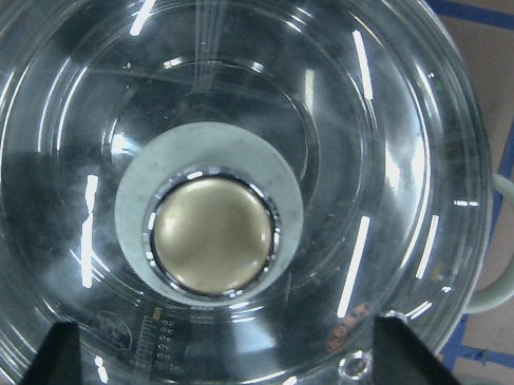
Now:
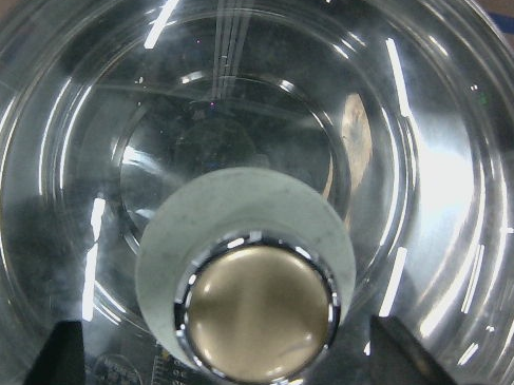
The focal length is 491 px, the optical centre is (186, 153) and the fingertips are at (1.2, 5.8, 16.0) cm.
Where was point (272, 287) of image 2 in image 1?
[225, 212]
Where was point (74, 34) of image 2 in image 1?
[66, 18]
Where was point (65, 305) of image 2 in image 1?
[66, 272]
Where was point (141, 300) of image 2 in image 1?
[121, 237]
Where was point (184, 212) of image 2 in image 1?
[154, 160]
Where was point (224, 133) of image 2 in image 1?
[205, 112]
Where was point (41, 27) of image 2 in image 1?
[36, 12]
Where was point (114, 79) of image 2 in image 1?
[104, 64]
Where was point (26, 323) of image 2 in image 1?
[34, 290]
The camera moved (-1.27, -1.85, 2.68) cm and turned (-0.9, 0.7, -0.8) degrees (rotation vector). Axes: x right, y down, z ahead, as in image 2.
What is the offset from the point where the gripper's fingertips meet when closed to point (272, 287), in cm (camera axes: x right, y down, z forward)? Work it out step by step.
In image 1: (225, 212)
Lens distortion: small
Corrected for the turn = (225, 212) rotated by (0.9, -0.7, 0.8) degrees = (218, 205)
Parallax in y = 205 - 287 = -82 px
Pixels from centre = 205 - 153 = 52 px
Depth = (focal length · move down - pixels from centre · move ahead) / parallax = (491 · (-1.85) - 52 · 2.68) / (-82) = (-908.35 - 139.36) / (-82) = -1047.71 / (-82) = 12.8 cm
Right of the camera = (x - centre x) · depth / focal length = (272 - 186) · 12.8 / 491 = 2.2 cm
Down from the camera = (y - centre y) · depth / focal length = (287 - 153) · 12.8 / 491 = 3.5 cm
Offset = (right, down, depth) - fingertips = (2.2, 3.5, 12.8) - (1.2, 5.8, 16.0) = (1.0, -2.3, -3.2) cm
Between the fingers? no
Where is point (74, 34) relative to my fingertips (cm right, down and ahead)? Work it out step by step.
In image 1: (66, 18)
Lens distortion: small
Corrected for the turn = (66, 18) rotated by (0.9, -0.7, 0.8) degrees = (61, 8)
Parallax in y = 8 - 34 = -26 px
Pixels from centre = 8 - 153 = -145 px
Depth = (focal length · move down - pixels from centre · move ahead) / parallax = (491 · (-1.85) - (-145) · 2.68) / (-26) = (-908.35 - (-388.6)) / (-26) = -519.75 / (-26) = 20.0 cm
Right of the camera = (x - centre x) · depth / focal length = (74 - 186) · 20.0 / 491 = -4.6 cm
Down from the camera = (y - centre y) · depth / focal length = (34 - 153) · 20.0 / 491 = -4.8 cm
Offset = (right, down, depth) - fingertips = (-4.6, -4.8, 20.0) - (1.2, 5.8, 16.0) = (-5.8, -10.6, 4.0) cm
Between the fingers? no
